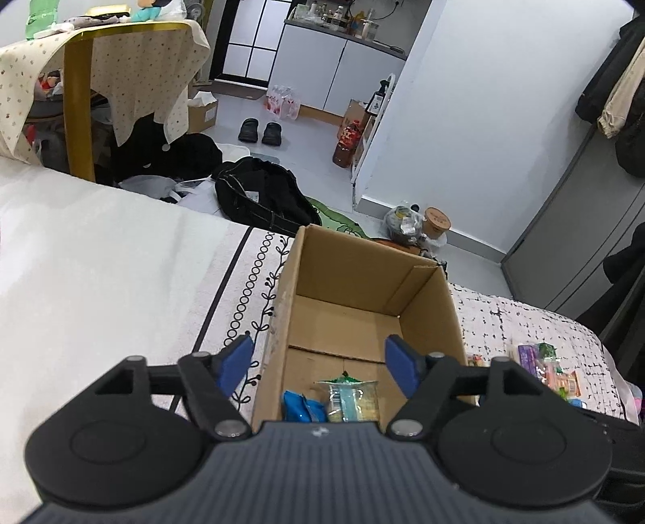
If I'm looking through this camera, how far away is the open cardboard box at (427, 306)? Roughly is fine.
31 centimetres
Say the depth of the blue snack packet at (300, 405). Roughly is fine.
23 centimetres
Give me the depth of the surface at (429, 348). Roughly is fine.
28 centimetres
i need the depth for the green-wrapped biscuit packet at (351, 399)
Roughly is fine.
25 centimetres
Of the surface at (480, 156) and the black bag at (262, 200), which lies nearer to the camera?
The black bag at (262, 200)
Please compare the surface at (196, 308) and the surface at (167, 224) and say which is nearer to the camera.
The surface at (196, 308)
